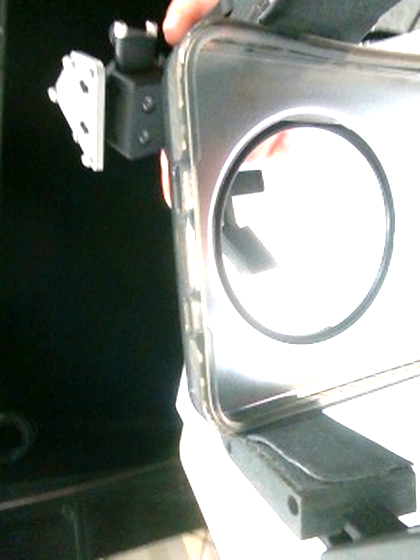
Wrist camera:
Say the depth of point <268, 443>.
7.5cm.
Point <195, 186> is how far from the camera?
7.5cm.
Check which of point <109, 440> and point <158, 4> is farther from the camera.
Point <109, 440>.
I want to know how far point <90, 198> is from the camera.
115.2cm.
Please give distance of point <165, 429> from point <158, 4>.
150.6cm.
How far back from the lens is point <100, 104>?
19.3cm.
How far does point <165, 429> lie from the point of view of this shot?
160.1cm.
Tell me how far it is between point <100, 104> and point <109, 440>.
153.9cm.
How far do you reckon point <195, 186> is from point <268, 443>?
5.3cm.
